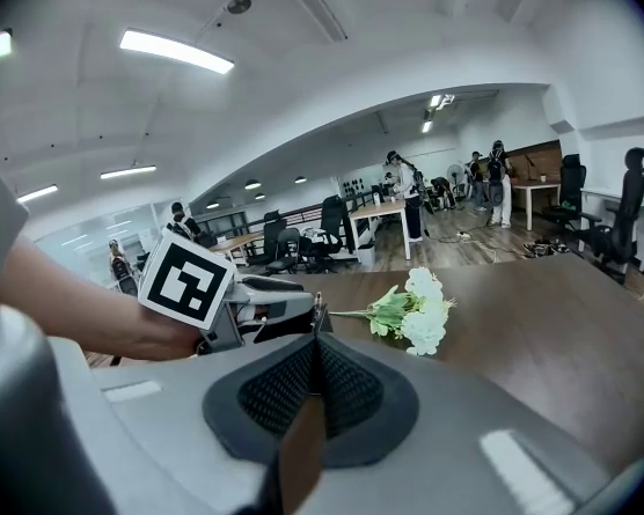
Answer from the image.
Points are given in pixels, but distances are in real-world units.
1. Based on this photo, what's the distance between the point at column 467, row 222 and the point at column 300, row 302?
Just about 4.167 meters.
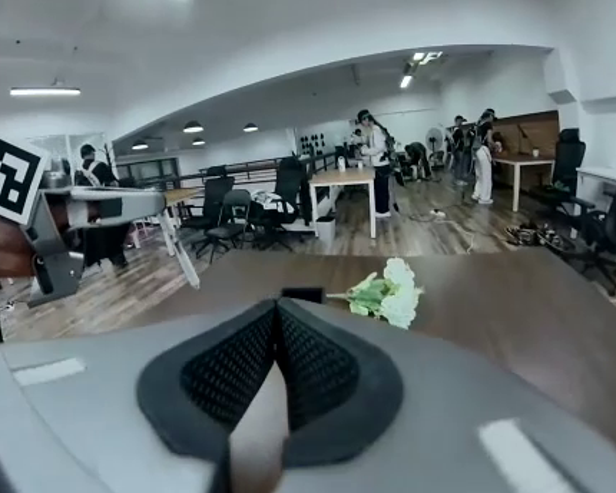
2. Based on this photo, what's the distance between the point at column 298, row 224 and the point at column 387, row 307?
Just about 2.607 meters.
